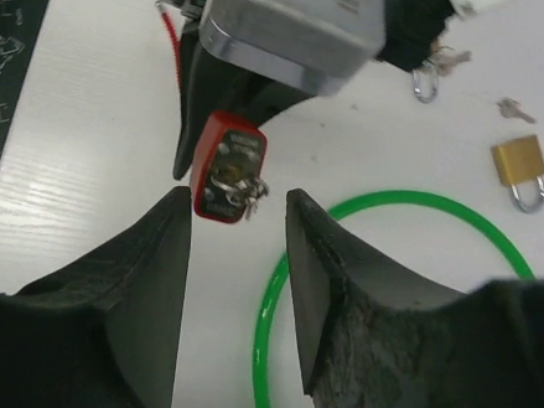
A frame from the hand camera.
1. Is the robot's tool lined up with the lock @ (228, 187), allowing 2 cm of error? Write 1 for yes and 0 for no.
1
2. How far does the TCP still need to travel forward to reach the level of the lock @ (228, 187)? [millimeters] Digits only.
9
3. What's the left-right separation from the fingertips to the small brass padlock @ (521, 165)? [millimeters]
right: 265
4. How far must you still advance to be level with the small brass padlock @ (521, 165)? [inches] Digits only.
7.6
